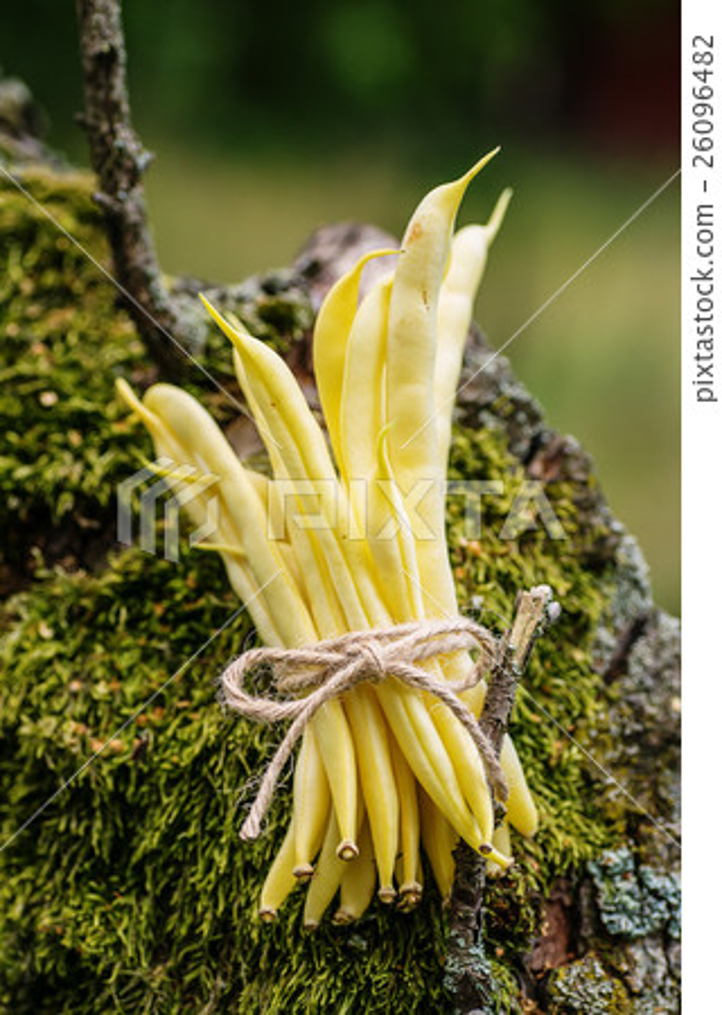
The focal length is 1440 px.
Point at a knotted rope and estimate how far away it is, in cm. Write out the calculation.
Location: (350, 671)
Endpoints: (229, 707), (495, 655)
Span in the image = √((495 - 229)² + (707 - 655)²) = 271 px
Real span ≈ 5.2 cm
Distance = focal length · real span / span in the image = 1440 · 5.2 / 271 = 27.6 cm
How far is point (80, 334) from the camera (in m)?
0.400
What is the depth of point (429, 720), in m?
0.276
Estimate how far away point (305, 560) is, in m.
0.294
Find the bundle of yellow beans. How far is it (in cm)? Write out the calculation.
Location: (357, 562)
Endpoints: (350, 271), (364, 907)
Span in the image = √((364 - 350)² + (907 - 271)²) = 636 px
Real span ≈ 12.8 cm
Distance = focal length · real span / span in the image = 1440 · 12.8 / 636 = 29.0 cm
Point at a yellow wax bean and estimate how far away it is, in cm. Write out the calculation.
Location: (459, 314)
Endpoints: (443, 470), (506, 190)
Span in the image = √((506 - 443)² + (470 - 190)²) = 287 px
Real span ≈ 6.7 cm
Distance = focal length · real span / span in the image = 1440 · 6.7 / 287 = 33.6 cm
